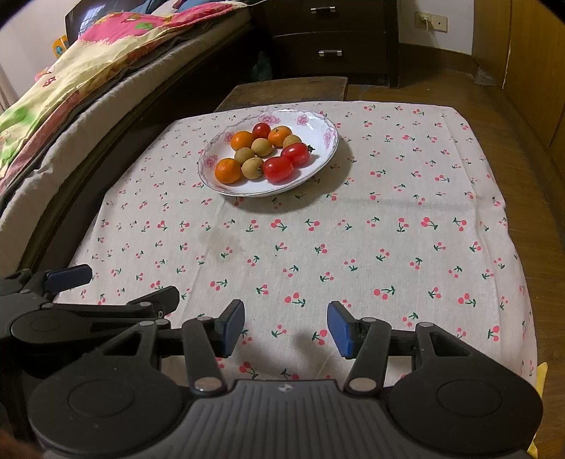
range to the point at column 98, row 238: 33.1cm
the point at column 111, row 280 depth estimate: 29.4cm
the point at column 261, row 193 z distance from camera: 27.0cm
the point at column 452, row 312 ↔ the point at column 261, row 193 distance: 22.1cm
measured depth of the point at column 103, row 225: 34.6cm
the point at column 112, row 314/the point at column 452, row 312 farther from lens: The point at column 452, row 312
